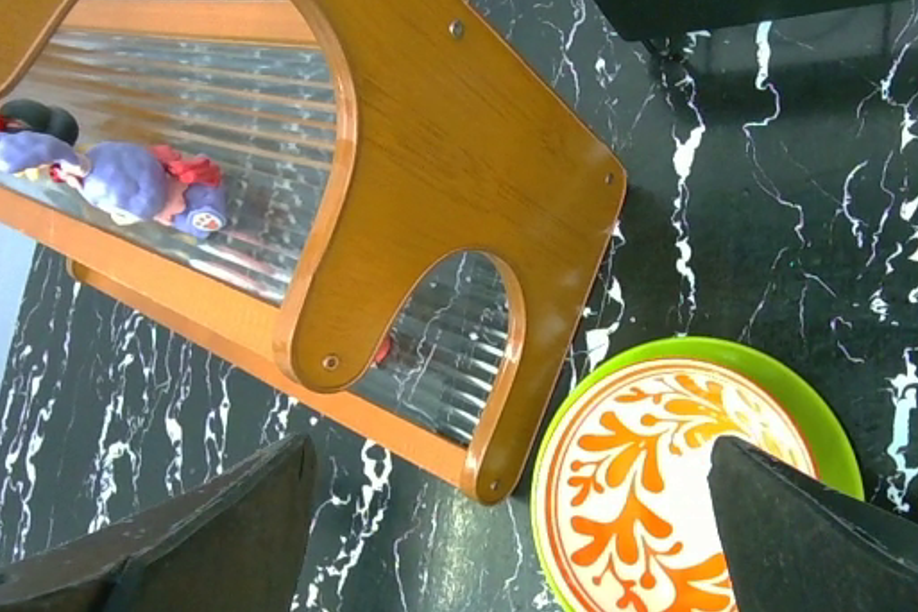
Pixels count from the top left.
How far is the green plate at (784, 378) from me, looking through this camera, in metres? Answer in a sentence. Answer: Looking through the camera, the green plate is about 0.293 meters away.
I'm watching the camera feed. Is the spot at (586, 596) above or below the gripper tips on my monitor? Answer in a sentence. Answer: In the photo, the spot at (586, 596) is below the gripper tips.
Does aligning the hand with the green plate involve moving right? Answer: yes
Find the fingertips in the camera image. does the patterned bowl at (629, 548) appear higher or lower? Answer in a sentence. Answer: In the camera image, the patterned bowl at (629, 548) appears lower than the fingertips.
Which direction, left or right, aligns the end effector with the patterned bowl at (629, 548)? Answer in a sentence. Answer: The patterned bowl is positioned to the gripper's right.
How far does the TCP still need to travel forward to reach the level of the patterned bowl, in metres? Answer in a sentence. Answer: Only counting the approach direction, the patterned bowl is forward of the fingertip plane by 0.052 meters.
